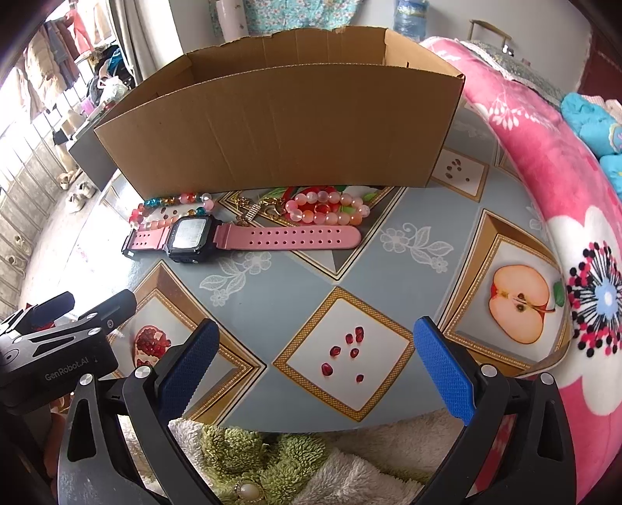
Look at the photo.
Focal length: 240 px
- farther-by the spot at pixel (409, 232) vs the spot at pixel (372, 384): 0.045 meters
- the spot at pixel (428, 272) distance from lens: 0.150 meters
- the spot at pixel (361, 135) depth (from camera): 0.141 meters
